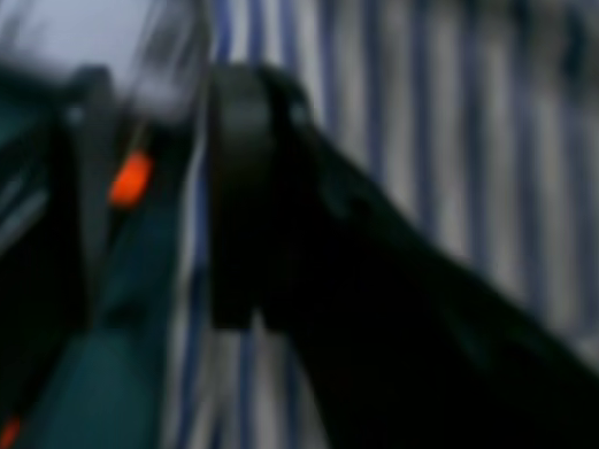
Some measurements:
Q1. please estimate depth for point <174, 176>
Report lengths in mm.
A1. 244 millimeters.

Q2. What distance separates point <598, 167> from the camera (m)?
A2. Maybe 0.251 meters.

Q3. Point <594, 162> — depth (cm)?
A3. It's about 25.1 centimeters away.

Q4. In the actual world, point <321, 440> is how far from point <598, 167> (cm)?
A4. Looks like 14.2 centimeters.

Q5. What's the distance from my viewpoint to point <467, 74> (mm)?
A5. 251 millimeters from the camera.

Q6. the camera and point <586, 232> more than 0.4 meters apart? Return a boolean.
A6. False

